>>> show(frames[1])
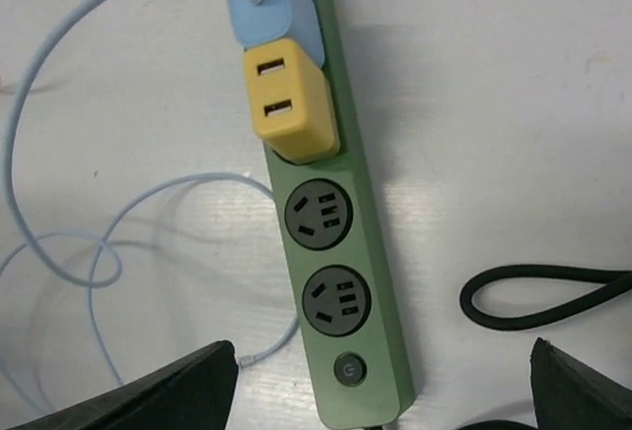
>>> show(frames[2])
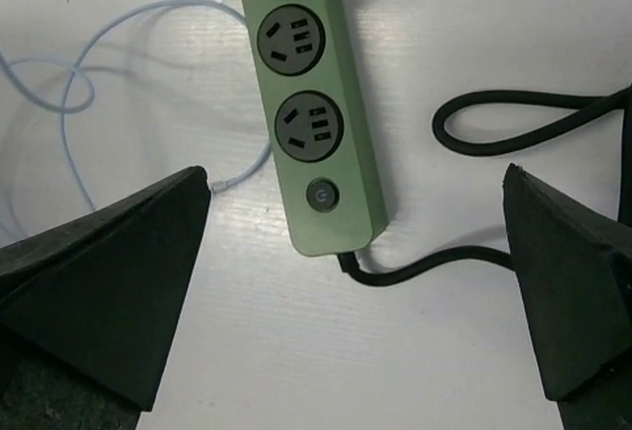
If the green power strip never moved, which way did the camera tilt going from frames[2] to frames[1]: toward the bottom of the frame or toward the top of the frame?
toward the top of the frame

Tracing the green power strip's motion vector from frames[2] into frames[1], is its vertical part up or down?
down

